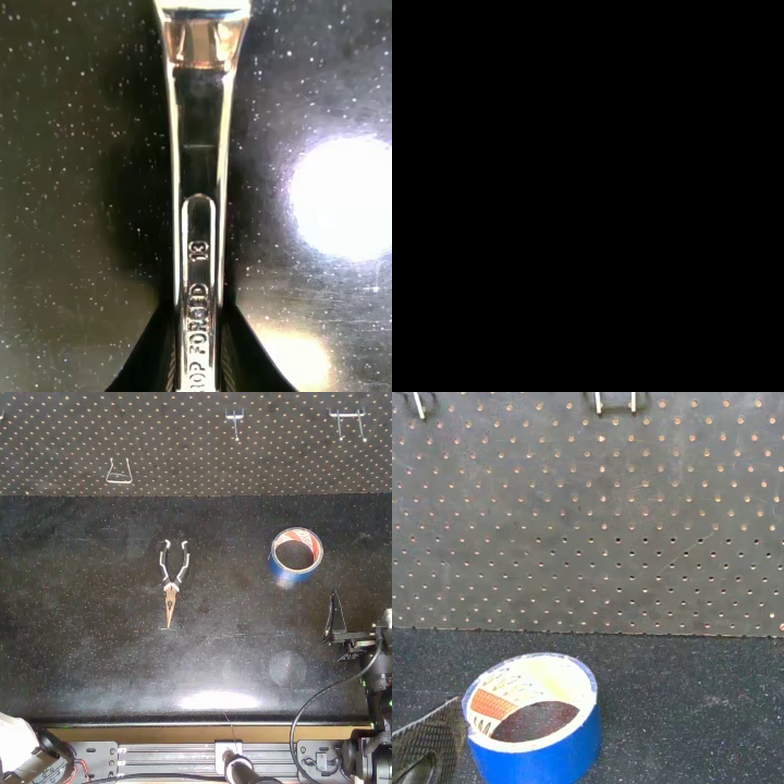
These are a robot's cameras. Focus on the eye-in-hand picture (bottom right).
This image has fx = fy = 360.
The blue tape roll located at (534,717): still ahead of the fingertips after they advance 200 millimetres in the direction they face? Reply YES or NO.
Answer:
NO
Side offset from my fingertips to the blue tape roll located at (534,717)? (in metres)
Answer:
The left/right gap between the gripper fingers and the blue tape roll located at (534,717) measures 0.078 metres left.
